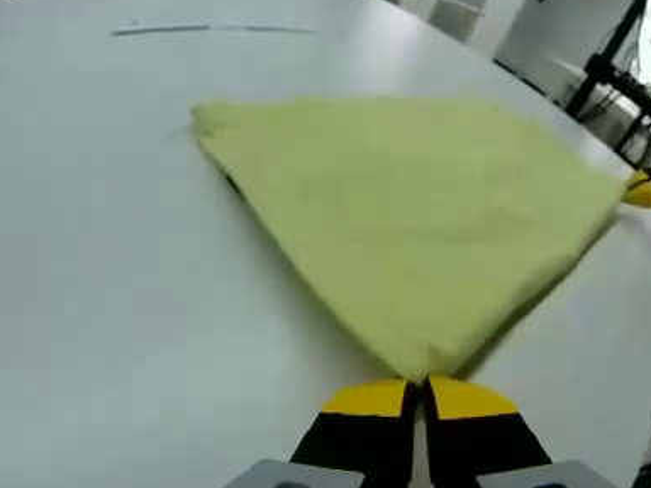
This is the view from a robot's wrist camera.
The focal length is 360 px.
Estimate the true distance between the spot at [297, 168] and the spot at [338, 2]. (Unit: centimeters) about 65.9 cm
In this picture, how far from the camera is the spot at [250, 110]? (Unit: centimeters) about 25.6 cm
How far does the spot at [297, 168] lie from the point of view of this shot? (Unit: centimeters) about 22.1 cm
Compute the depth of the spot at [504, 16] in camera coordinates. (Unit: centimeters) about 321.8 cm
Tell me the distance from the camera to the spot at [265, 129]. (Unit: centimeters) about 24.3 cm
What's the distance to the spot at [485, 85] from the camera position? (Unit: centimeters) about 47.8 cm
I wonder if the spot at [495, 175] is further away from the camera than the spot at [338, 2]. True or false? false
